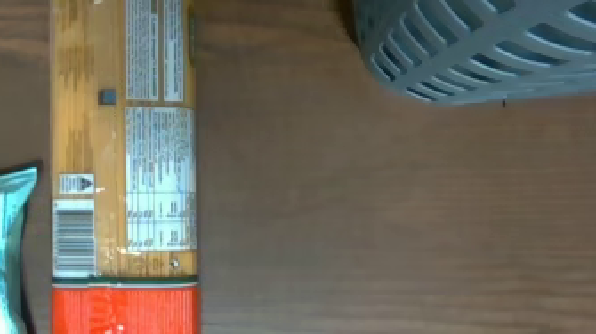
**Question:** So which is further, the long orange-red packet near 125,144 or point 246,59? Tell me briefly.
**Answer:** Point 246,59.

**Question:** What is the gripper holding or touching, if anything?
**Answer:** No gripper fingers are visible, and nothing can be seen being held.

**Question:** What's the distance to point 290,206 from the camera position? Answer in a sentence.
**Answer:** I'd estimate 359 mm.

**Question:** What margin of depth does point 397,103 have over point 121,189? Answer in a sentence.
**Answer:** Point 397,103 sits 68 mm further back.

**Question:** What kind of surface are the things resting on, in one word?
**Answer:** Wood

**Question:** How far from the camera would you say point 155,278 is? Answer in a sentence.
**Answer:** I'd estimate 309 mm.

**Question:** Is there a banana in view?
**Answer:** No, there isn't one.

